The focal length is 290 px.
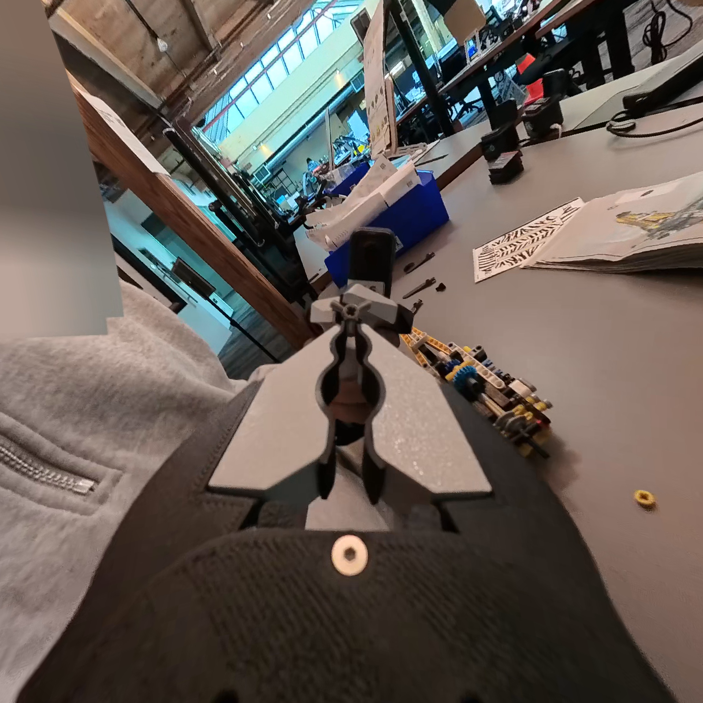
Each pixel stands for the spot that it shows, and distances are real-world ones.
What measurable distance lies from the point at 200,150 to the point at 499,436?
6.37 meters

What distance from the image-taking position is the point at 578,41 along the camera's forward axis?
185.0 cm

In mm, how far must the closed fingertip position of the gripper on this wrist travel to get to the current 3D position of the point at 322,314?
31

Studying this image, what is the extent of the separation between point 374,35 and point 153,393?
155.0 centimetres

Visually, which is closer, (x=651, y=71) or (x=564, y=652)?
(x=564, y=652)

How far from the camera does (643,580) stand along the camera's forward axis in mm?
149

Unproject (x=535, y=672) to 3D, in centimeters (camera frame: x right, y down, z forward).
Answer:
(2.4, 4.2, 3.9)

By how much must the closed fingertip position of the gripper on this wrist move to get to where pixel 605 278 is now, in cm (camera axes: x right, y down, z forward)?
(24.7, -5.7, 13.4)

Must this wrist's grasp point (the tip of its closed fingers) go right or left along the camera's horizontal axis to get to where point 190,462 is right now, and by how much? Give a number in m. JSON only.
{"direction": "left", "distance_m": 0.038}

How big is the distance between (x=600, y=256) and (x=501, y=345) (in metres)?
0.13

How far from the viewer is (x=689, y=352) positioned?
20.3cm

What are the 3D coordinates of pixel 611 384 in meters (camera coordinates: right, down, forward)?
(0.193, 0.024, 0.219)

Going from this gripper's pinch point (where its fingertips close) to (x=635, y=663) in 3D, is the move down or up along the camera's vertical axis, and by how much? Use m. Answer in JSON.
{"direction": "down", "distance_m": 0.059}

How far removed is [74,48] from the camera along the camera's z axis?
3103 mm

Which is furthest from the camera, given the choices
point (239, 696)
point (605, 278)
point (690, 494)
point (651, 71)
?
point (651, 71)

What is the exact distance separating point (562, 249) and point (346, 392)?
0.32 metres

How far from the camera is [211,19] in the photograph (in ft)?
14.14

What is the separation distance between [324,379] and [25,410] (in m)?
0.19

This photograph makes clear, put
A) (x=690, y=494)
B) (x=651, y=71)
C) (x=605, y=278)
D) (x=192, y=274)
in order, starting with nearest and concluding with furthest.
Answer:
(x=690, y=494), (x=605, y=278), (x=651, y=71), (x=192, y=274)

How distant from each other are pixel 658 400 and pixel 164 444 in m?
0.34

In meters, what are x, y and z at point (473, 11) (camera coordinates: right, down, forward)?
(0.837, -2.322, 2.017)

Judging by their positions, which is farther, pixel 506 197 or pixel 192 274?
pixel 192 274

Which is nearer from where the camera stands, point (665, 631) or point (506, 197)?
point (665, 631)

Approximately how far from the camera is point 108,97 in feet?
12.81

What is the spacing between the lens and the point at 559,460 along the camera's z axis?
0.21 metres

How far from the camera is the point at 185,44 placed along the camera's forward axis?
4354 millimetres

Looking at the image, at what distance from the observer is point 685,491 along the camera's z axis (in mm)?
160
